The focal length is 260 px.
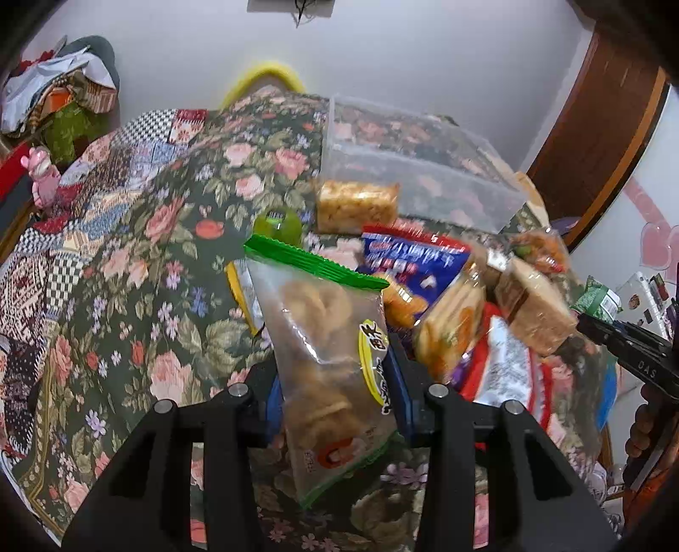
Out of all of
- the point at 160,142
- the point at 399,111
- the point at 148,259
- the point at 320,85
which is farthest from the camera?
the point at 320,85

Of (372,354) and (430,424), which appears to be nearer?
(430,424)

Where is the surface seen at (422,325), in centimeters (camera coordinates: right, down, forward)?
(4.7, 2.9, 14.4)

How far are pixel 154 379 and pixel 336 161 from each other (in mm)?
236

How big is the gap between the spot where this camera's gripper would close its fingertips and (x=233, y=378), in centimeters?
8.3

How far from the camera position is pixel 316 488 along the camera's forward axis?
77 millimetres

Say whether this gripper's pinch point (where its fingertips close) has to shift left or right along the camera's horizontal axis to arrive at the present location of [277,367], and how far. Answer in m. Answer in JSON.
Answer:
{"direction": "left", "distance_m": 0.023}

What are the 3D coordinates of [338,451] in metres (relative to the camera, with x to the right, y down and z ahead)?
(-0.001, 0.066, 0.082)

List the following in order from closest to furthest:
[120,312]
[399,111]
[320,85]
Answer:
[120,312], [399,111], [320,85]

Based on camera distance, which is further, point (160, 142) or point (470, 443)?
point (160, 142)

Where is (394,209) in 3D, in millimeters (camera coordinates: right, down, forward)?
(50, -62, 239)

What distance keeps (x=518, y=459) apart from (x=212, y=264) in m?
0.236

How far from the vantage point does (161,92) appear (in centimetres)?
86.9

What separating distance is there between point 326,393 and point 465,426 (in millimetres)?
50

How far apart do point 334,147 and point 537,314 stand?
0.698ft

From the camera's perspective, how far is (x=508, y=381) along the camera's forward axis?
12.5 cm

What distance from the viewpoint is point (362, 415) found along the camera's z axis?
88 mm

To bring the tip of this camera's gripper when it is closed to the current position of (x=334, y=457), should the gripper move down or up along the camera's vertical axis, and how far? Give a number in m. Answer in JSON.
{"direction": "down", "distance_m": 0.034}

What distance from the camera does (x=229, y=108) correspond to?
0.573 m

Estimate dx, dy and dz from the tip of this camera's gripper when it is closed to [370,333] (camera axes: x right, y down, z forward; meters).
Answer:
(0.012, -0.011, -0.026)

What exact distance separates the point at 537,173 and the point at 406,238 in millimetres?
2288

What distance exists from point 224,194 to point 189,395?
20.4 cm

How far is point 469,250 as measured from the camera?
0.192 metres

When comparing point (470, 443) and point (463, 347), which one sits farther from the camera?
point (463, 347)

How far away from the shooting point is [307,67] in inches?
39.97

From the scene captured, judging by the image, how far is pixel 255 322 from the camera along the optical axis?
183 millimetres

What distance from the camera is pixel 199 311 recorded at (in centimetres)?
17.7
